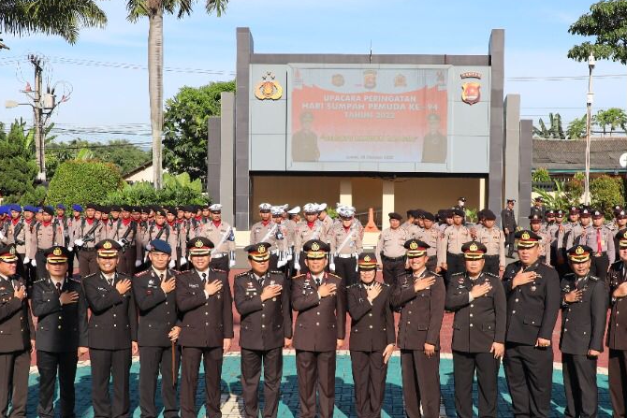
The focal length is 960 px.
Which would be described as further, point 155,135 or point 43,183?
point 43,183

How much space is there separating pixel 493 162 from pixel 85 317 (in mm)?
23836

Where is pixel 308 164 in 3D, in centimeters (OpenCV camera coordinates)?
(-16, -147, 3170)

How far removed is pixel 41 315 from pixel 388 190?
28.6 m

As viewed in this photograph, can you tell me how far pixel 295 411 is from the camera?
9946 millimetres

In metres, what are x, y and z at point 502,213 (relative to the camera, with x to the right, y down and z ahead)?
(5.54, 0.14, 27.97)

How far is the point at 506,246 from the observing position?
78.8 ft

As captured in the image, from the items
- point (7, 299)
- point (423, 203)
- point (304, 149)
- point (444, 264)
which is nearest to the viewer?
point (7, 299)

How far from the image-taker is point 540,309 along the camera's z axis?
8.95 m

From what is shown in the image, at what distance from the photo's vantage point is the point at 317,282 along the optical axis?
9217mm

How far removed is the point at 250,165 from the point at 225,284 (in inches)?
886

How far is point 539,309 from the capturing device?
29.4 feet

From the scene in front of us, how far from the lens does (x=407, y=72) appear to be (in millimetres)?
31618

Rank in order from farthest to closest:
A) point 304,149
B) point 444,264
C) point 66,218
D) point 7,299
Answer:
point 304,149
point 66,218
point 444,264
point 7,299

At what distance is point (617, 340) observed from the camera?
8.80 meters

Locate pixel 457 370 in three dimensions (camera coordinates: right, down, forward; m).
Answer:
(1.37, 1.55, 9.06)

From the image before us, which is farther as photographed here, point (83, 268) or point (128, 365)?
point (83, 268)

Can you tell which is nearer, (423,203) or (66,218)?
(66,218)

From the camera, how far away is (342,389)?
36.6 feet

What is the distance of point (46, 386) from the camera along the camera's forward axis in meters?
9.04

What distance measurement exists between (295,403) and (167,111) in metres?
55.0

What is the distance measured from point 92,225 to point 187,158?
42343mm

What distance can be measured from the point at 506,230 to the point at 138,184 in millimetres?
14980
